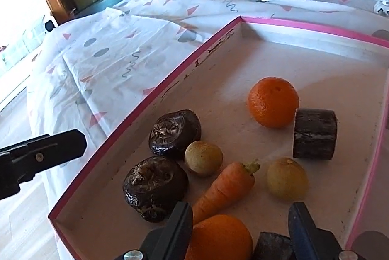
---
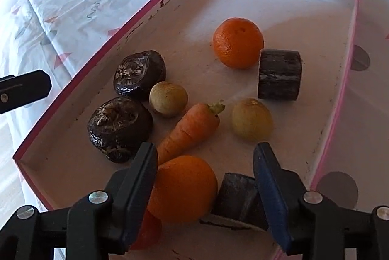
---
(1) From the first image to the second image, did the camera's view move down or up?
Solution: down
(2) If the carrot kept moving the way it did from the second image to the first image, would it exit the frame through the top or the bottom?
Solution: the bottom
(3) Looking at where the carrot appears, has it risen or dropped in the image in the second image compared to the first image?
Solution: risen
